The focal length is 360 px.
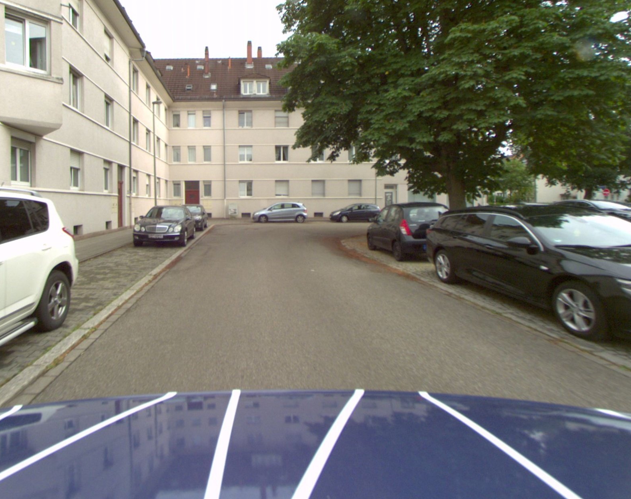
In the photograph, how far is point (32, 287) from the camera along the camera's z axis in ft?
11.2

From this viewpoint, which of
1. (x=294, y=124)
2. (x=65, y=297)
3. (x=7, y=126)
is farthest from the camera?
(x=294, y=124)

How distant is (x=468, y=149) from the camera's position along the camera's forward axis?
16.7 metres

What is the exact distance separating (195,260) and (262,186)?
70.1ft

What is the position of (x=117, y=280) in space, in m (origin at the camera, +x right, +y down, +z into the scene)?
(-4.22, 0.70, 7.24)

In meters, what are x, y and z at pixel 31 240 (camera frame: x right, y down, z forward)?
(-3.61, -0.08, 4.07)

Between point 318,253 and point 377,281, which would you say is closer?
point 377,281

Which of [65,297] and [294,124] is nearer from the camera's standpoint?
[65,297]

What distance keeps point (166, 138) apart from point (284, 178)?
10.5 meters

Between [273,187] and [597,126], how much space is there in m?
21.5

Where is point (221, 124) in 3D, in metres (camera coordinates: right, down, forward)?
(-7.92, -10.62, 29.41)

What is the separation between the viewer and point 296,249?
13.0 m

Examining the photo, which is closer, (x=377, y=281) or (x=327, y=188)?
(x=377, y=281)

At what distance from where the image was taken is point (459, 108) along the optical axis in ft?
40.2

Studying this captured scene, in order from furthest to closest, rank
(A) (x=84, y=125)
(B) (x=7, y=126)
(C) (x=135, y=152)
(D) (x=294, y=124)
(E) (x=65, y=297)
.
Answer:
(D) (x=294, y=124), (C) (x=135, y=152), (A) (x=84, y=125), (B) (x=7, y=126), (E) (x=65, y=297)

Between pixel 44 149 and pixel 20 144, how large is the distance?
1.02m

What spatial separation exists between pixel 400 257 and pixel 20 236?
28.2 feet

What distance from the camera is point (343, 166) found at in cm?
3197

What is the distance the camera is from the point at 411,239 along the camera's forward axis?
32.4 feet

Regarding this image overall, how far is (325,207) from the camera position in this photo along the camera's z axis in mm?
32086

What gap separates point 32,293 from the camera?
344cm

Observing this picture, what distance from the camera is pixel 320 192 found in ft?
105

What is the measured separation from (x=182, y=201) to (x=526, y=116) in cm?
2459
